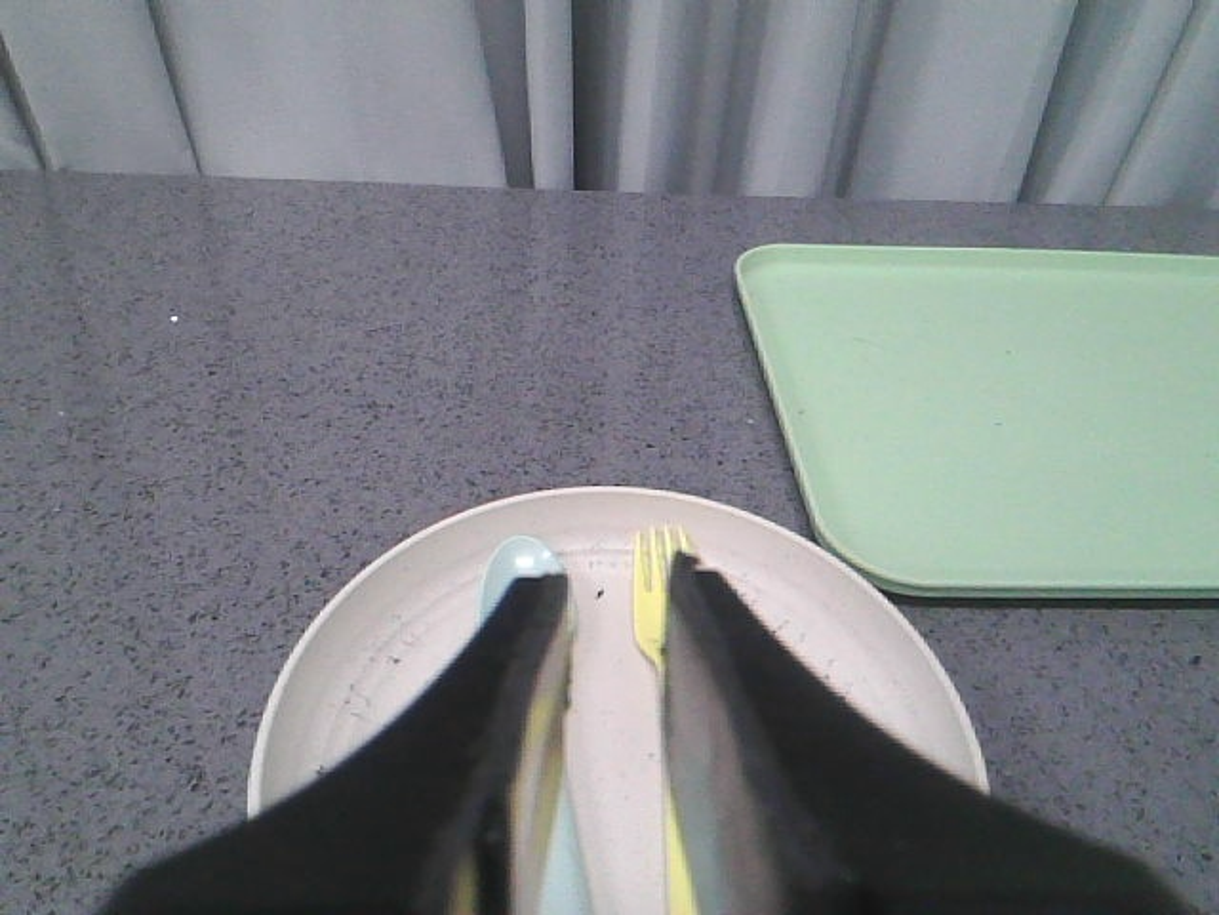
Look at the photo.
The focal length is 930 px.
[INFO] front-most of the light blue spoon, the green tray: the light blue spoon
